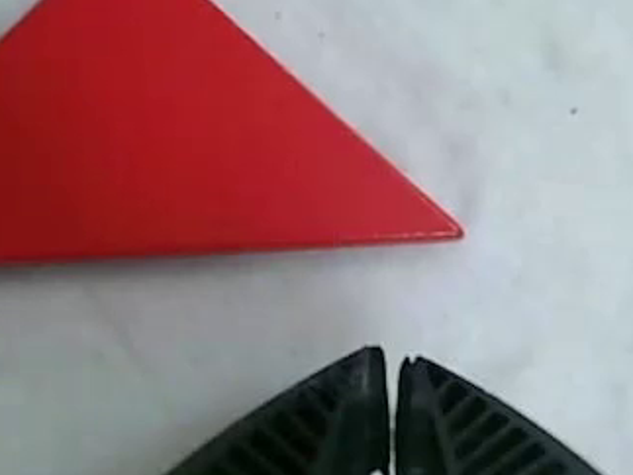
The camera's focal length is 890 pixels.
Out of the point at column 271, row 472 and the point at column 2, row 356, the one further from the camera is the point at column 2, row 356.
In camera coordinates, the flat red triangle near column 126, row 130 has a depth of 13 cm.
The point at column 46, row 156 lies at a distance from the flat red triangle near column 126, row 130 of about 1 cm.
